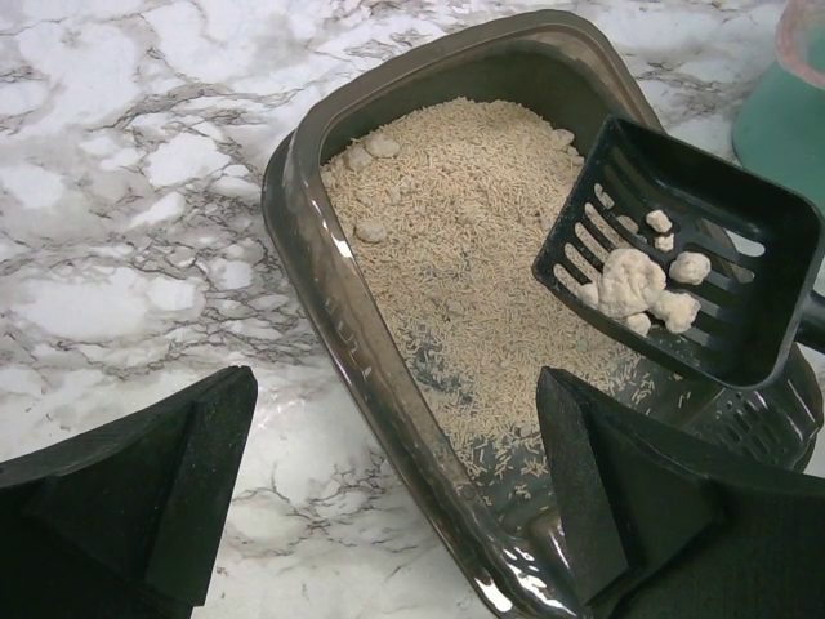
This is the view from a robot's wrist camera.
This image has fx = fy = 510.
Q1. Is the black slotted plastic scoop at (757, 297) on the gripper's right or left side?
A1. right

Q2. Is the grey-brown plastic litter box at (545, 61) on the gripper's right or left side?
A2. right

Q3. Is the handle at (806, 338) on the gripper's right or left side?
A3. right

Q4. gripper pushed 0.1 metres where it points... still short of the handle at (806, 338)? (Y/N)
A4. N

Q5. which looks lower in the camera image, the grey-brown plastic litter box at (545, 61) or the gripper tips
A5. The gripper tips are lower in the camera image.

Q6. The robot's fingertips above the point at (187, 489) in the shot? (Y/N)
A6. Y.

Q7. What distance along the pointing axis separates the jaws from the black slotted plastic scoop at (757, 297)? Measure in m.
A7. The black slotted plastic scoop at (757, 297) is 0.074 metres ahead.

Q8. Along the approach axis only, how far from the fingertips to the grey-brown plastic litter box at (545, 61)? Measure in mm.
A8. 264 millimetres.

